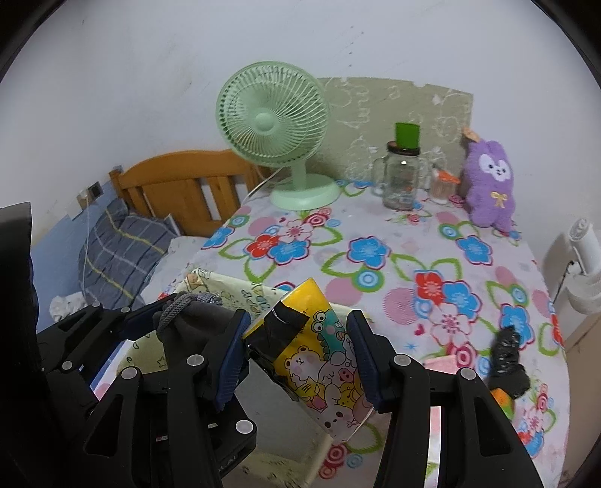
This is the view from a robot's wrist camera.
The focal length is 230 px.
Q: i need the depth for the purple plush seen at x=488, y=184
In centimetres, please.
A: 34.9 cm
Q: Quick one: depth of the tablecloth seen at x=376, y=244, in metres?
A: 0.384 m
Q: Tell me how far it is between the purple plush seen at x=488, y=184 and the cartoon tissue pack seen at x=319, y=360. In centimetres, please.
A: 51.0 cm
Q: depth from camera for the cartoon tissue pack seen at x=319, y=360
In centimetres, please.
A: 9.7 cm
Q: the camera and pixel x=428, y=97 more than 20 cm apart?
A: Yes
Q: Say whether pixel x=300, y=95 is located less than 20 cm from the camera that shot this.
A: No
